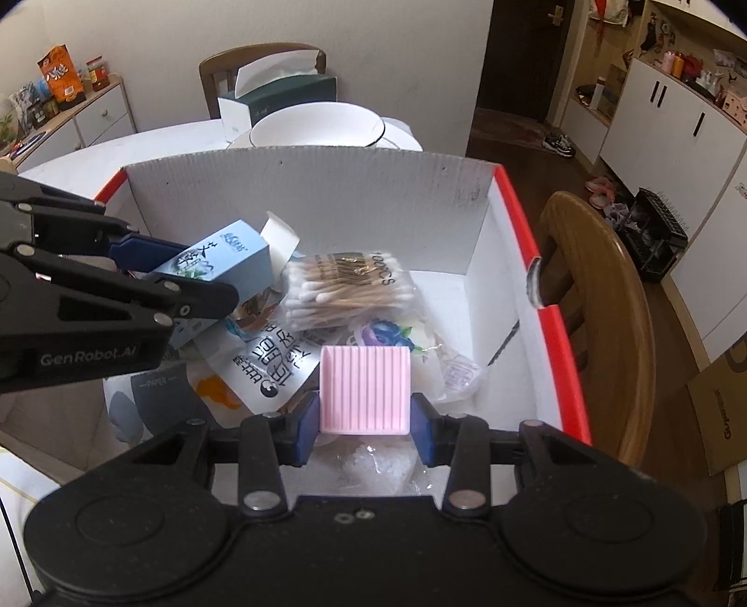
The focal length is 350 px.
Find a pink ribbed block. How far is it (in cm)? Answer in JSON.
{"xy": [365, 389], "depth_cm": 15.1}
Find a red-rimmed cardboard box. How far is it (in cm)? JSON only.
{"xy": [550, 327], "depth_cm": 12.9}
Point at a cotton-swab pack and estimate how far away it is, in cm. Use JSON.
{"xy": [350, 289], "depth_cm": 18.2}
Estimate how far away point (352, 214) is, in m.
0.237
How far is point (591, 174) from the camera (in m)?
1.889
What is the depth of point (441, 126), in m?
1.069
